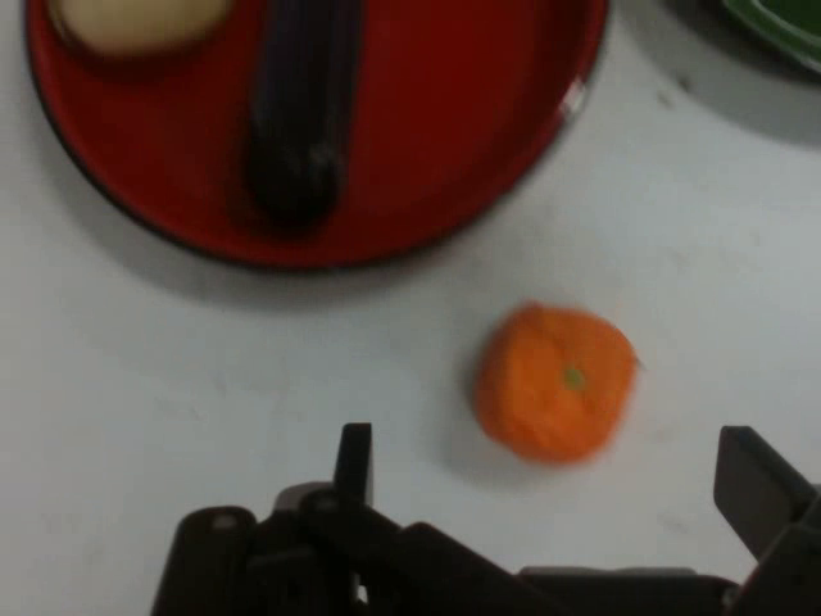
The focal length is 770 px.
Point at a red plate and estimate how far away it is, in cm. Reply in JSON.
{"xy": [449, 141], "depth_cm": 33.5}
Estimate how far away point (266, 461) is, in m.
0.321
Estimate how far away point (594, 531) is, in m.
0.308
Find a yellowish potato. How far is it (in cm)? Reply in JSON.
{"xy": [128, 19], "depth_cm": 31.6}
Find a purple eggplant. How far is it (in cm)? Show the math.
Pixel: (303, 111)
Endpoints: (249, 107), (351, 118)
Apparent span = sqrt((351 - 249)^2 + (118 - 107)^2) = 103 px
Actual span ≈ 4.1 cm
Distance from the camera = focal length * actual span / apparent span = 770 * 4.1 / 103 = 30.7 cm
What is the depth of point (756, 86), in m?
0.334
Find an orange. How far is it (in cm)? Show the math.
Pixel: (556, 381)
Endpoints: (523, 458), (580, 311)
Apparent span = sqrt((580 - 523)^2 + (458 - 311)^2) = 158 px
Actual span ≈ 5.9 cm
Distance from the camera = focal length * actual span / apparent span = 770 * 5.9 / 158 = 28.8 cm
